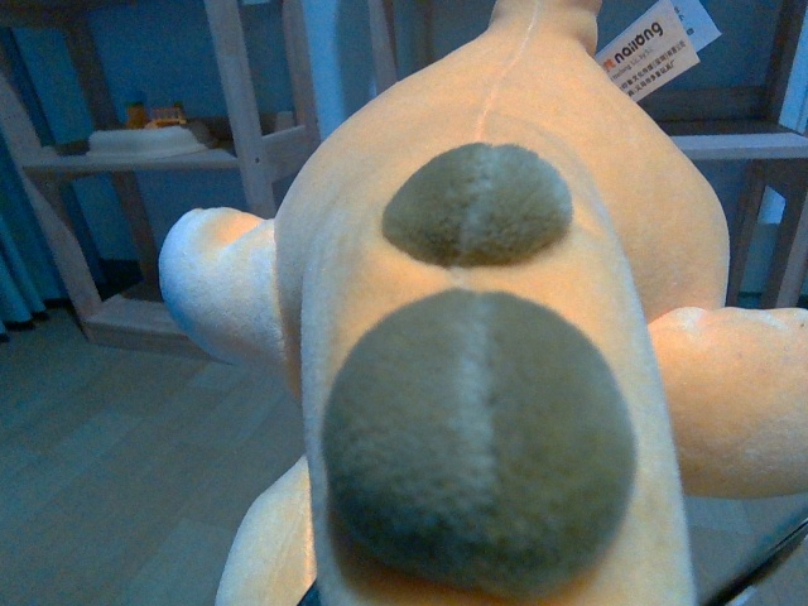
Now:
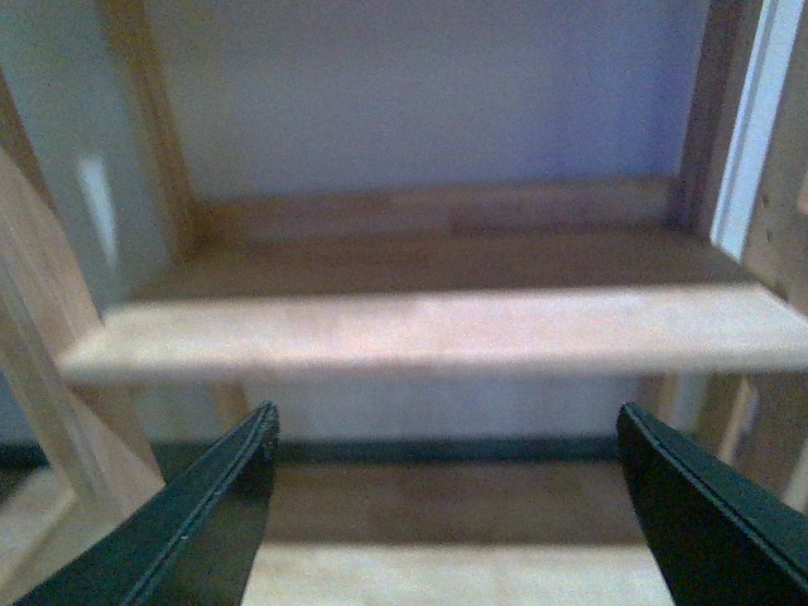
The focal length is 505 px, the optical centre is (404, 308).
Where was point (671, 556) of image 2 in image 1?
on the gripper
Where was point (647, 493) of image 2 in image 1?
on the gripper
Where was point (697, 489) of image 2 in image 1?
on the gripper
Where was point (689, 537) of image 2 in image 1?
on the gripper
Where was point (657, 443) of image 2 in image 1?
on the gripper
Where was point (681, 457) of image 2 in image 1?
on the gripper
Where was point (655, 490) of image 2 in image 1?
on the gripper
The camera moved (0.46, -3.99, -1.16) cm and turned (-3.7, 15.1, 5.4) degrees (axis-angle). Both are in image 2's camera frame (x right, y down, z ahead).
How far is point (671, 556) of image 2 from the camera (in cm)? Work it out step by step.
In image 1: it moves with the camera, so can't triangulate
Depth by eye ≈ 8.3 cm
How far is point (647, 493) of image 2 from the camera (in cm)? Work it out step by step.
In image 1: it moves with the camera, so can't triangulate
Depth by eye ≈ 8.9 cm
